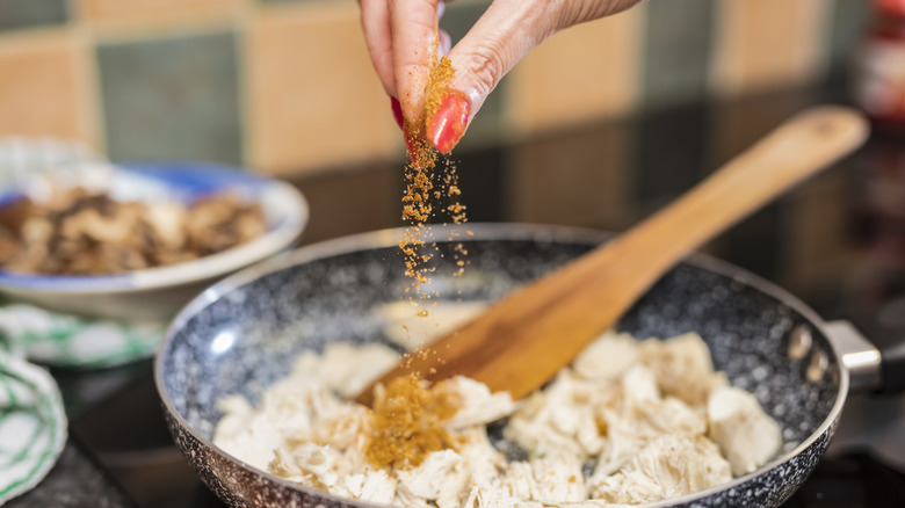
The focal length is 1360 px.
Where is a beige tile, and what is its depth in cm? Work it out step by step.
Pixel: (579, 74)
Edge pixels: (512, 116), (642, 36)
Apparent span = sqrt((642 - 512)^2 + (116 - 36)^2) = 153 px
Actual span: about 10.6 cm
Distance = focal length * actual span / apparent span = 1360 * 10.6 / 153 = 94.2 cm
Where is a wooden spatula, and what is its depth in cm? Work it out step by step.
Pixel: (629, 262)
Edge pixels: (361, 401), (859, 116)
Apparent span = sqrt((859 - 361)^2 + (401 - 116)^2) = 574 px
Actual span: about 25.2 cm
Distance = focal length * actual span / apparent span = 1360 * 25.2 / 574 = 59.7 cm
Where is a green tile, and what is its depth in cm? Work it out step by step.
Pixel: (172, 99)
Edge pixels: (101, 89), (240, 108)
Apparent span = sqrt((240 - 101)^2 + (108 - 89)^2) = 140 px
Actual span: about 8.1 cm
Distance = focal length * actual span / apparent span = 1360 * 8.1 / 140 = 78.7 cm
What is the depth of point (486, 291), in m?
0.657
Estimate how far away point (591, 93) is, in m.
0.967
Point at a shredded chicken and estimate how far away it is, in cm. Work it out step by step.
Pixel: (557, 426)
Edge pixels: (214, 440), (775, 426)
Apparent span = sqrt((775 - 214)^2 + (440 - 426)^2) = 561 px
Actual span: about 21.9 cm
Distance = focal length * actual span / apparent span = 1360 * 21.9 / 561 = 53.1 cm
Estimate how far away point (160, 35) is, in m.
0.765
